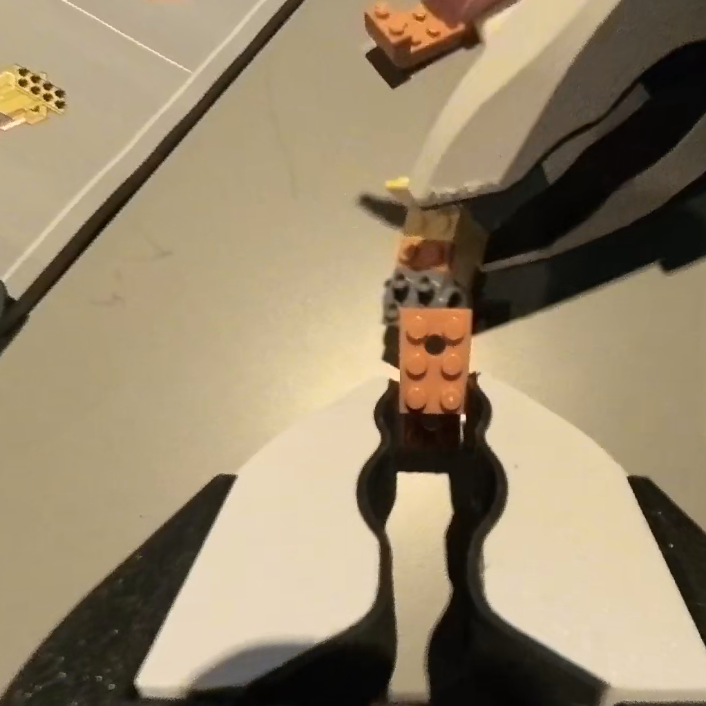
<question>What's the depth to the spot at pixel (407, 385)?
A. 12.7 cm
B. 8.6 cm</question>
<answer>A</answer>
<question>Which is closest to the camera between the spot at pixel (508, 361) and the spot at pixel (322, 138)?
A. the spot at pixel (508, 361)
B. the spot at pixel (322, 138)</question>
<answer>A</answer>
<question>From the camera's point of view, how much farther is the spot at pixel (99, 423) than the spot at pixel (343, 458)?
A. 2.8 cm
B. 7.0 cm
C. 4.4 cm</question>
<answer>B</answer>
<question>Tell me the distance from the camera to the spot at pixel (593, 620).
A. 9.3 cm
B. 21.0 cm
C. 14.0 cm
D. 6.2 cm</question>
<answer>D</answer>
